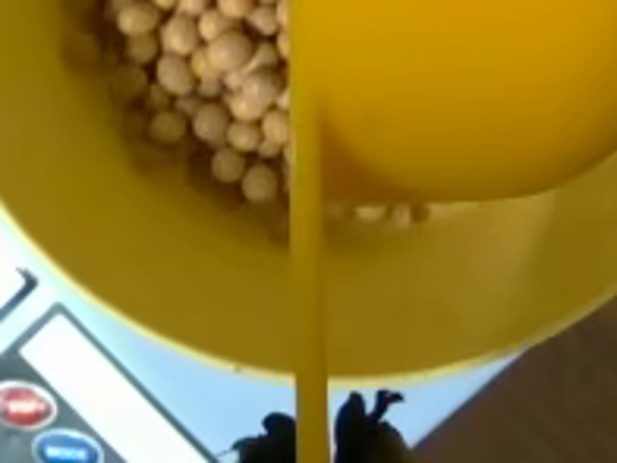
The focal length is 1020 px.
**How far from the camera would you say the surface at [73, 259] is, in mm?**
149mm

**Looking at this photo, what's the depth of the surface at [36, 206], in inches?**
5.9in

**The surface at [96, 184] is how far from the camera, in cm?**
16.2cm

